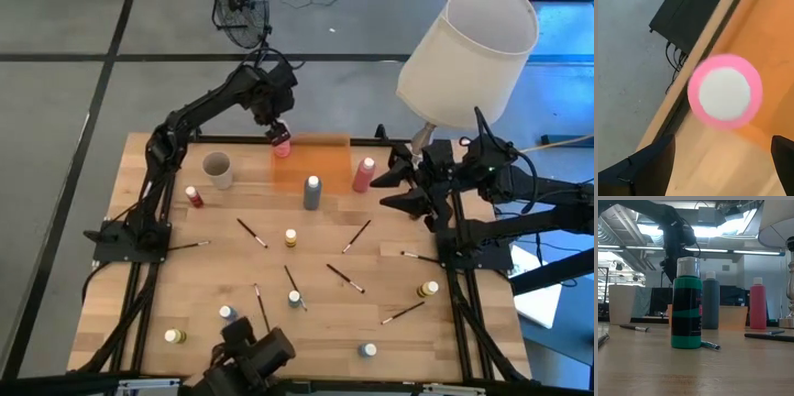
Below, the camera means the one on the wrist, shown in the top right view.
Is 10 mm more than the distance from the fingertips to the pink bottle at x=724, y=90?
no
